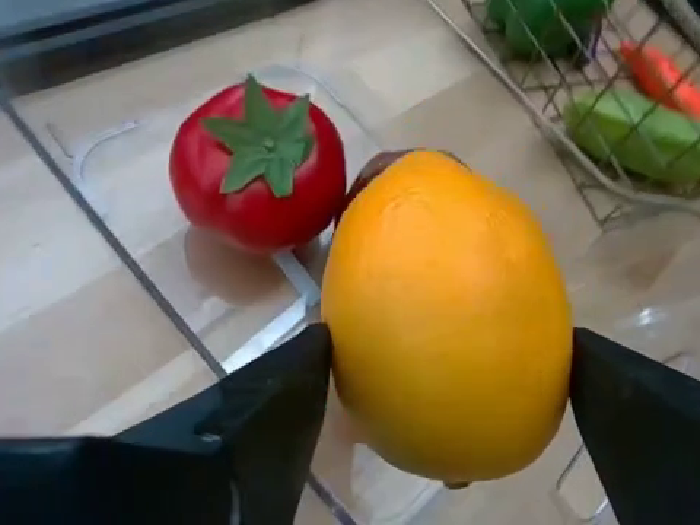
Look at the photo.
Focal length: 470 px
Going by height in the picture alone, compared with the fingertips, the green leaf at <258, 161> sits higher.
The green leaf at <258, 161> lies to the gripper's left.
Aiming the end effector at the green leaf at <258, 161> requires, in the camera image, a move up.
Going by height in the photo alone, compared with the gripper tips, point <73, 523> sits lower.
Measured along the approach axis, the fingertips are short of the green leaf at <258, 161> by 8 cm.
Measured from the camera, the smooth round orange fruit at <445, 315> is 9 cm away.
